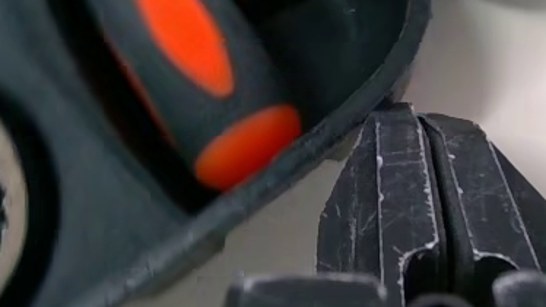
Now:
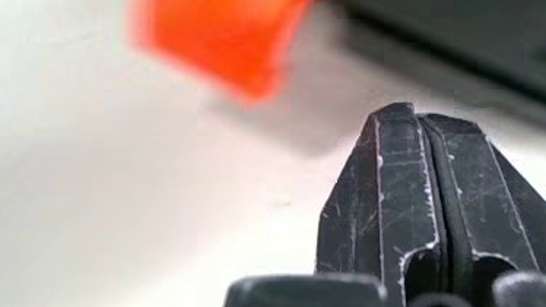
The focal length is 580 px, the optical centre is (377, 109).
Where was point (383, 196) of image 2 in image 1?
on the gripper
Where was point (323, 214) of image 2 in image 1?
on the gripper
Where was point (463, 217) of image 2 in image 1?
on the gripper
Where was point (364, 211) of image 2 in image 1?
on the gripper
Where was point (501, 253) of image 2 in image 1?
on the gripper
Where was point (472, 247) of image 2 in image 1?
on the gripper
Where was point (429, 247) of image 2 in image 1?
on the gripper
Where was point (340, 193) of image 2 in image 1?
on the gripper
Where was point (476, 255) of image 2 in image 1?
on the gripper
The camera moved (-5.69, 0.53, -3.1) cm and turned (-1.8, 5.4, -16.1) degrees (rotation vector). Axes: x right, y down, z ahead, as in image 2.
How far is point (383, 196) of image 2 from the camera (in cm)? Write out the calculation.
Match in image 1: it moves with the camera, so can't triangulate
Depth by eye ≈ 7.0 cm
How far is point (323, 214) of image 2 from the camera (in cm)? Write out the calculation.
Match in image 1: it moves with the camera, so can't triangulate
Depth by eye ≈ 7.1 cm
